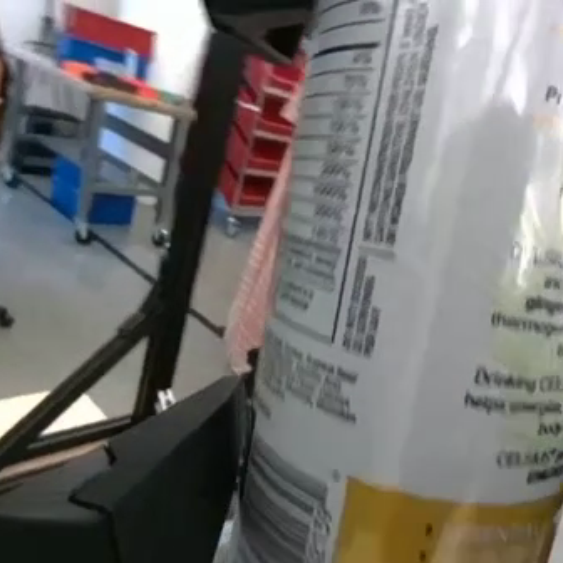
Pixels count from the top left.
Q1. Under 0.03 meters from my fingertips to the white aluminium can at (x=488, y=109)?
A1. no

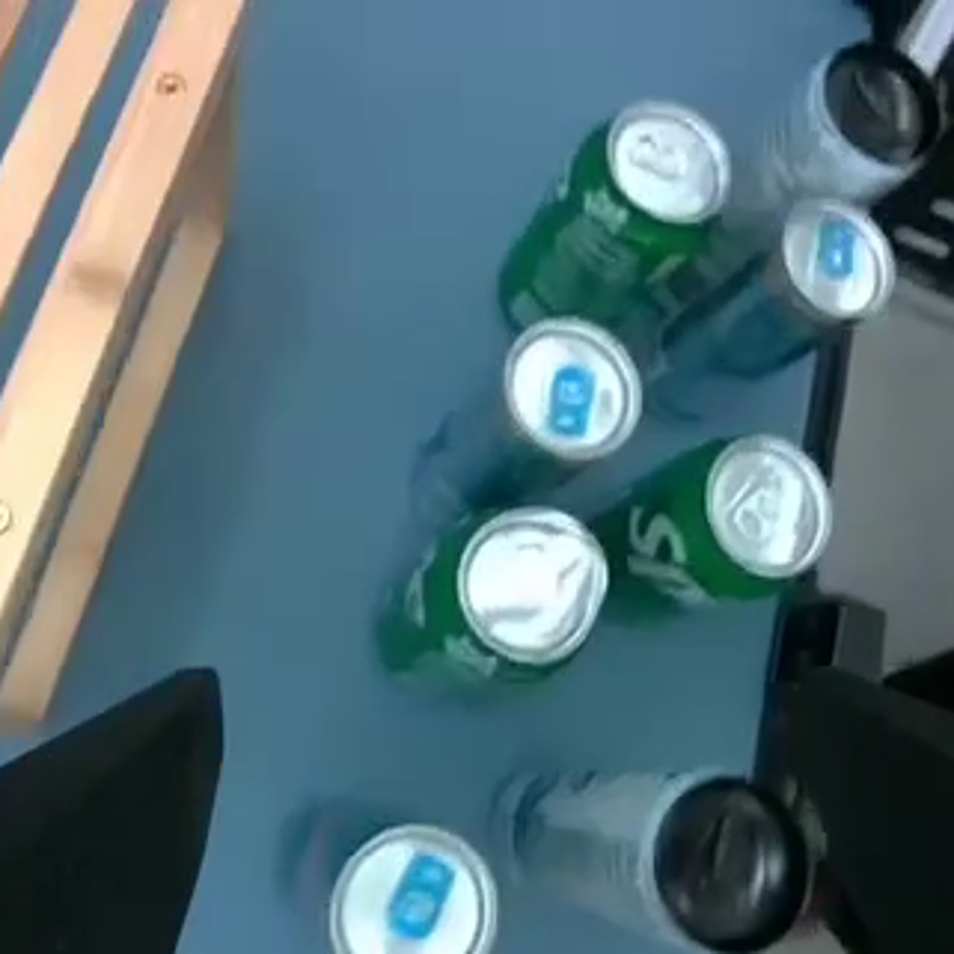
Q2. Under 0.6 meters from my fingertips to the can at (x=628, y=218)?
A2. yes

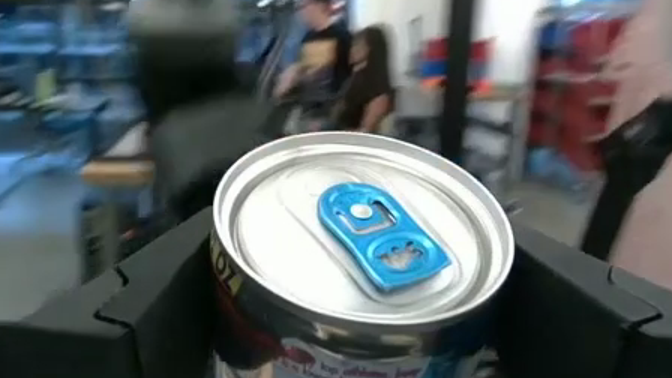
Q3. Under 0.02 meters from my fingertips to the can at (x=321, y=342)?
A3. no

